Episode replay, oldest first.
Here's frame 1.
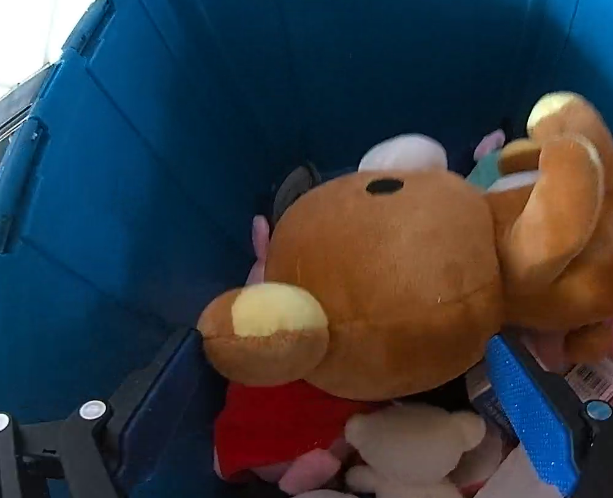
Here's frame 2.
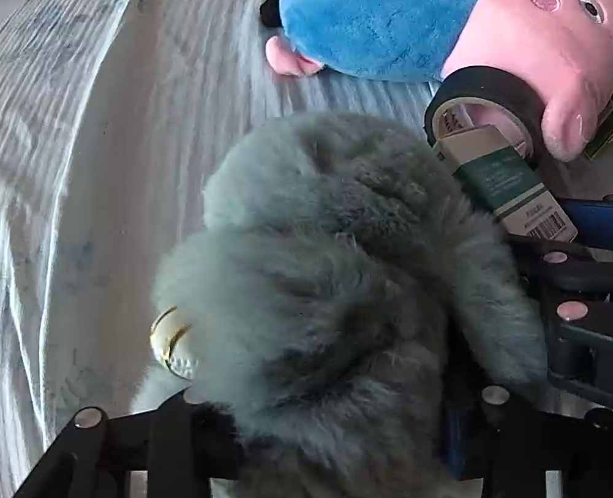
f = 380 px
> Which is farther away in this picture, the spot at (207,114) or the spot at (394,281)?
spot at (207,114)
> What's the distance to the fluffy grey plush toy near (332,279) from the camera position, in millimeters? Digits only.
78
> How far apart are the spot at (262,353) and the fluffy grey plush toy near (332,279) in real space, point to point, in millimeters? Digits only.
21
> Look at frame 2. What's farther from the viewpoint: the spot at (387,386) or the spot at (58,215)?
spot at (58,215)
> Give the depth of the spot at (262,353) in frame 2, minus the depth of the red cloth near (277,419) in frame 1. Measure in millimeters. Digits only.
-106
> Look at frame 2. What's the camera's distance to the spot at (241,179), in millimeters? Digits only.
95
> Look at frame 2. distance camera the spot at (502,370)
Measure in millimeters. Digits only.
77
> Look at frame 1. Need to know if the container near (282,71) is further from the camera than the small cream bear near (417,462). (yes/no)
yes
